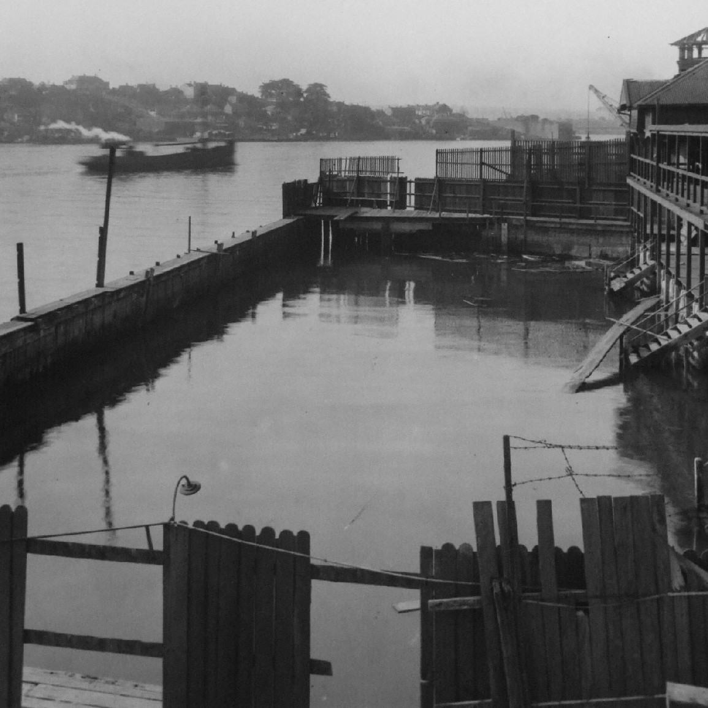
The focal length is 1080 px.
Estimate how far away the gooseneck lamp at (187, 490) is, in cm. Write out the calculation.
Endpoints: (200, 482), (169, 521)
Physical size ~ 40.7 cm
Size in the image = sqrt((200 - 169)**2 + (521 - 482)**2) = 50 px
Distance from the camera = focal length * physical size / size in the image = 1080 * 40.7 / 50 = 879.1 cm
